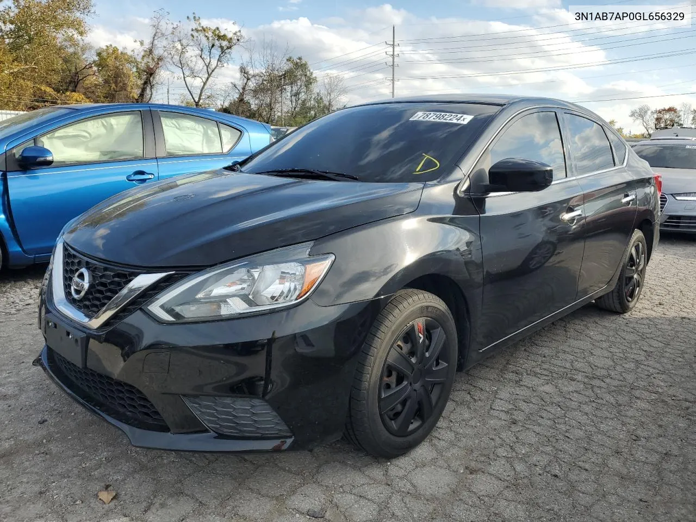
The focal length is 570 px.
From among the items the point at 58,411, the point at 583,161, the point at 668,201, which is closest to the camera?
the point at 58,411

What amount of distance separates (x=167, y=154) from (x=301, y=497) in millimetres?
3978

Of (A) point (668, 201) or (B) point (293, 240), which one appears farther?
(A) point (668, 201)

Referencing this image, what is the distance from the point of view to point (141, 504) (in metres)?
2.09

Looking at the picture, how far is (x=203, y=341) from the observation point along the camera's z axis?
6.20 feet

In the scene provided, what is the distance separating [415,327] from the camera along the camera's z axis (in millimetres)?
2320

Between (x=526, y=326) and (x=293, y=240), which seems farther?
(x=526, y=326)

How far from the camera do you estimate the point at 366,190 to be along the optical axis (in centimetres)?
250

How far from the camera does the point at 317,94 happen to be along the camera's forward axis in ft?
152

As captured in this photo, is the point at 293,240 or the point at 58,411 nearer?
the point at 293,240

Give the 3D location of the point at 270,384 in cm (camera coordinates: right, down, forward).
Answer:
(-26, 42, 193)

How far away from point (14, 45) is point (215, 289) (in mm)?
34211

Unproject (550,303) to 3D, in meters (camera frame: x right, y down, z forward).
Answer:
(1.15, 0.24, 3.25)

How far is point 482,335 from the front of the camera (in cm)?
275

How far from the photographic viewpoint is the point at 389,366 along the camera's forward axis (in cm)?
225

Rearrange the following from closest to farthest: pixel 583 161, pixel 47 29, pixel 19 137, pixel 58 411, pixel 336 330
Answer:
pixel 336 330 → pixel 58 411 → pixel 583 161 → pixel 19 137 → pixel 47 29

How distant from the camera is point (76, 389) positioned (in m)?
2.26

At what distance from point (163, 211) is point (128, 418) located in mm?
820

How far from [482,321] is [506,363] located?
0.93 m

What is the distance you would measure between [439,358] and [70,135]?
3.88 m

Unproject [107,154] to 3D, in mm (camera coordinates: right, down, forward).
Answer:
(-2102, -929, 5012)

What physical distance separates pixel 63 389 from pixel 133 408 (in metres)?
0.39

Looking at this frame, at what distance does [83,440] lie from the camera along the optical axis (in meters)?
2.49
